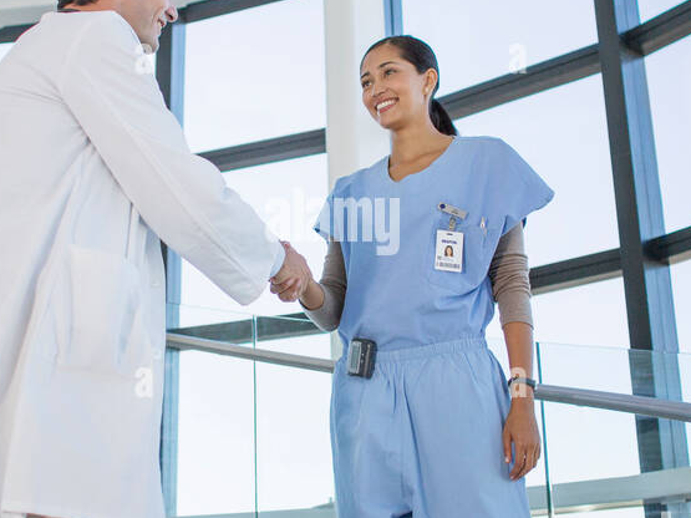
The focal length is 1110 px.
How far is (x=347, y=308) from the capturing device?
6.21 feet

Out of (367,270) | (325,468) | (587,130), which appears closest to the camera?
(367,270)

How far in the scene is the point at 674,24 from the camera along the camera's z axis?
4.78 m

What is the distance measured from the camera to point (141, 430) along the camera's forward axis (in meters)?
1.40

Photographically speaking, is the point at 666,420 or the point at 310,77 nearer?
the point at 666,420

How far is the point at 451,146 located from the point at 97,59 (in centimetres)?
68

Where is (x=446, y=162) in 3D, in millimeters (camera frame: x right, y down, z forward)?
(172, -165, 1898)

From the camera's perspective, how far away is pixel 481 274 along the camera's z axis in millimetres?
1818

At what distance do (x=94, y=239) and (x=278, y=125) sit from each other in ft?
14.4

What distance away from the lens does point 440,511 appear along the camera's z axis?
163cm

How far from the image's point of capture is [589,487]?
7.37 feet

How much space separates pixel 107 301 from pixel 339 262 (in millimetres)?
651

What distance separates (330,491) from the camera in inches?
119

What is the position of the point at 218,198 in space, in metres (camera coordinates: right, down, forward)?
(-0.17, -0.08, 1.49)

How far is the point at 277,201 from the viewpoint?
18.7ft

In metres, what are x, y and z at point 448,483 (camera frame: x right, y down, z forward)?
(0.15, 0.33, 1.64)

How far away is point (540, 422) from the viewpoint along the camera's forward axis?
226cm

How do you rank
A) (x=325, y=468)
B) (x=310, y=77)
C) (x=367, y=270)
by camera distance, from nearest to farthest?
(x=367, y=270)
(x=325, y=468)
(x=310, y=77)

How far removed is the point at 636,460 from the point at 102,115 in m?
1.34

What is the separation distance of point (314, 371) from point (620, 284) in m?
2.02

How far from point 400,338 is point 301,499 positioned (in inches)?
55.2

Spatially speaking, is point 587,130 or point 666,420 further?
point 587,130
